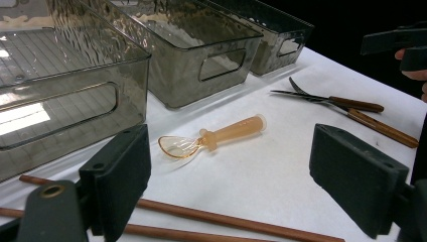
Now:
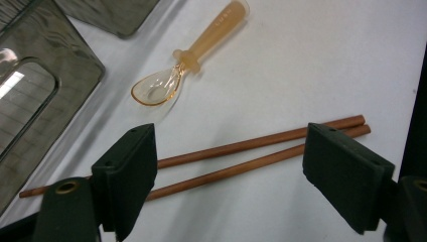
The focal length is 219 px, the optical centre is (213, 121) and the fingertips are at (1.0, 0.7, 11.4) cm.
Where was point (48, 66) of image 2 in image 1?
[117, 96]
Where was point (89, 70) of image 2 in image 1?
[134, 115]
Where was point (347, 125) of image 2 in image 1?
out of view
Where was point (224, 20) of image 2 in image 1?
[245, 124]
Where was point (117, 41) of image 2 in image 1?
[162, 108]
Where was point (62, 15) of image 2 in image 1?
[147, 73]
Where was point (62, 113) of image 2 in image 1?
[97, 133]
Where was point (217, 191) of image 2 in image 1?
out of view
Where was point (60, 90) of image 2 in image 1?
[106, 118]
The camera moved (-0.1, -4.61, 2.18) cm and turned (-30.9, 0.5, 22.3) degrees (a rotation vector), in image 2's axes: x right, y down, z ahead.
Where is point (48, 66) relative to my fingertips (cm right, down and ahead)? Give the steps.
In image 1: (117, 96)
Lens distortion: small
Corrected for the turn = (117, 96) rotated by (30.9, -0.5, -22.3) degrees = (68, 10)
Disparity in y = 10 − 66 = -56 px
Pixels from centre = 10 − 121 = -111 px
Depth = (focal length × move down − pixels from centre × move ahead) ÷ disparity = (219 × (-4.61) − (-111) × 2.18) ÷ (-56) = (-1009.59 − (-241.98)) ÷ (-56) = -767.61 ÷ (-56) = 13.7 cm
Right of the camera = (x − centre x) × depth ÷ focal length = (48 − 213) × 13.7 ÷ 219 = -10.3 cm
Down from the camera = (y − centre y) × depth ÷ focal length = (66 − 121) × 13.7 ÷ 219 = -3.4 cm
Offset = (right, down, depth) − fingertips = (-10.3, -3.4, 13.7) − (1.0, 0.7, 11.4) = (-11.3, -4.1, 2.3) cm
Between the fingers? no
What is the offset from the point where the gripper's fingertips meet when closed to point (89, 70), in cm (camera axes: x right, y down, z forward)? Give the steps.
In image 1: (134, 115)
Lens distortion: small
Corrected for the turn = (134, 115) rotated by (30.9, -0.5, -22.3) degrees = (100, 24)
Disparity in y = 24 − 70 = -46 px
Pixels from centre = 24 − 121 = -97 px
Depth = (focal length × move down − pixels from centre × move ahead) ÷ disparity = (219 × (-4.61) − (-97) × 2.18) ÷ (-46) = (-1009.59 − (-211.46)) ÷ (-46) = -798.13 ÷ (-46) = 17.4 cm
Right of the camera ≈ -10.0 cm
Down from the camera ≈ -4.1 cm
Offset = (right, down, depth) − fingertips = (-10.0, -4.1, 17.4) − (1.0, 0.7, 11.4) = (-11.0, -4.8, 6.0) cm
Between the fingers? no
